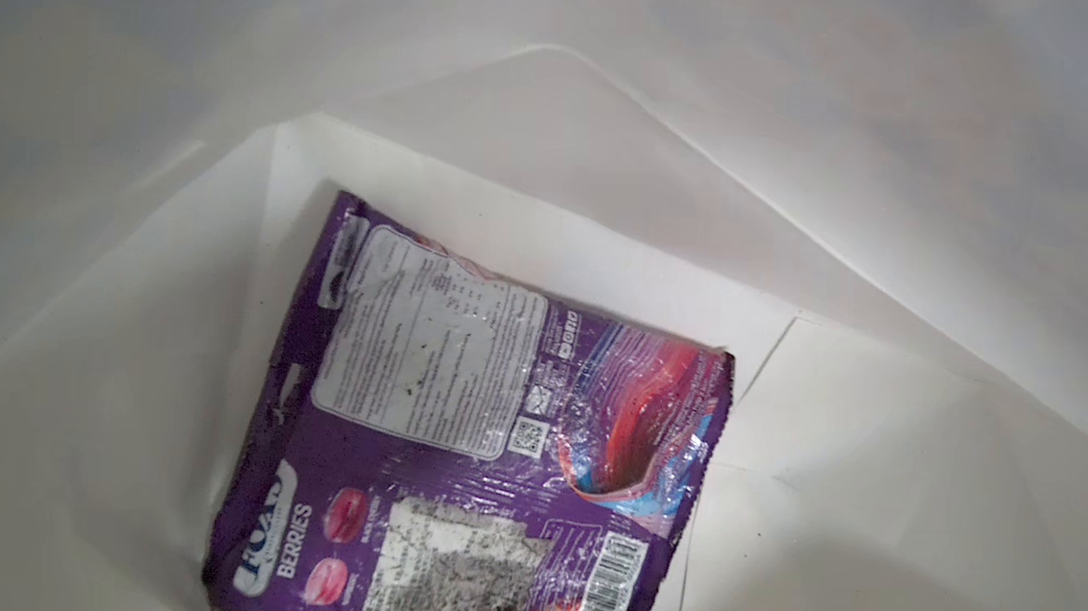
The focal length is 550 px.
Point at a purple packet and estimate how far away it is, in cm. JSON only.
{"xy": [483, 439], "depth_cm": 20.8}
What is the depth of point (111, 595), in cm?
18.3
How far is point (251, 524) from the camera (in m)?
0.195
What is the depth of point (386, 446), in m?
0.204
